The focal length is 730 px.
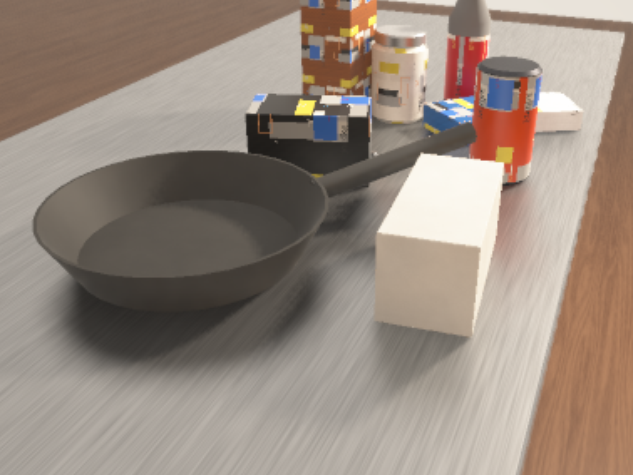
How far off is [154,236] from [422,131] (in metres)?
0.388

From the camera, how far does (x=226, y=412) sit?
468 mm

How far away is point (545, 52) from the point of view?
48.90 inches

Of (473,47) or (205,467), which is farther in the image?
(473,47)

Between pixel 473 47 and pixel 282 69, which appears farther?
pixel 282 69

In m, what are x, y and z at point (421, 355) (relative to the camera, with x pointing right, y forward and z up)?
(0.073, 0.512, -0.083)

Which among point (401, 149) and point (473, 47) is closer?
point (401, 149)

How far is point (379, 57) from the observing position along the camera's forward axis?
89.6cm

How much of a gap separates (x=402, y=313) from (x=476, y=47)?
19.67 inches

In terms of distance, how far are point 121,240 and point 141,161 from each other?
0.312 ft

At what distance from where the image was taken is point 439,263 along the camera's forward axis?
0.508 meters

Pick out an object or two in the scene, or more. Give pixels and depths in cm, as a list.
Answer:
- bottle (466, 39): 91.0 cm
- box (310, 131): 73.7 cm
- can (506, 114): 72.0 cm

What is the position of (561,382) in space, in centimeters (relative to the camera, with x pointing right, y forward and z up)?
(52.7, 154.8, -31.2)

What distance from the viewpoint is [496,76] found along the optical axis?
70.7cm

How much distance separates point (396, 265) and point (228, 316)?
135 millimetres

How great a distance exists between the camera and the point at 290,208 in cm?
68.9

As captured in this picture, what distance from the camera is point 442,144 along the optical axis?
697mm

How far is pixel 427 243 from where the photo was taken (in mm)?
504
